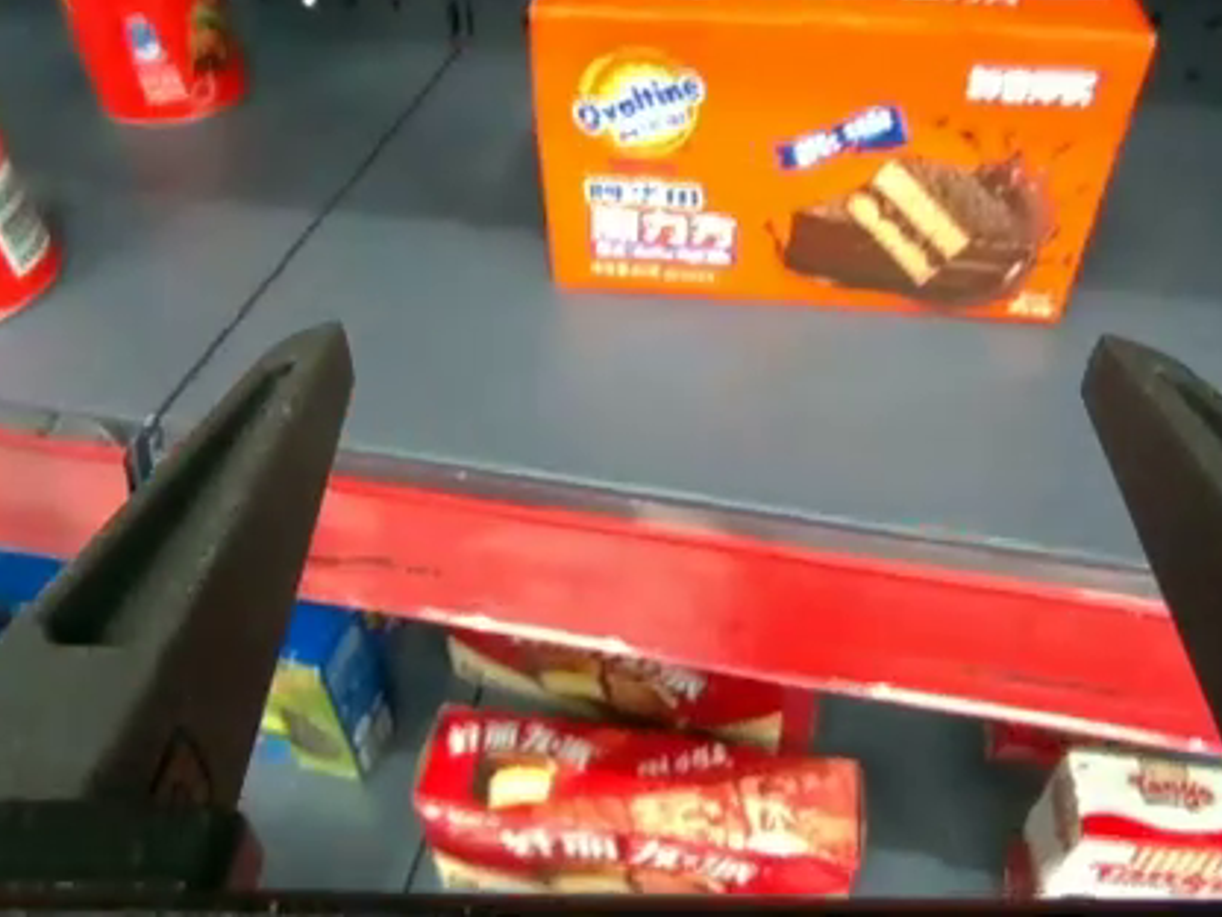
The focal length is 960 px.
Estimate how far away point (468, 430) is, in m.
0.29
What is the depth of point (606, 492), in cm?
27.6
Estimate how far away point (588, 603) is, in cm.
27.9
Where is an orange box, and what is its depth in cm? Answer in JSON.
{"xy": [826, 136], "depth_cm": 31.0}
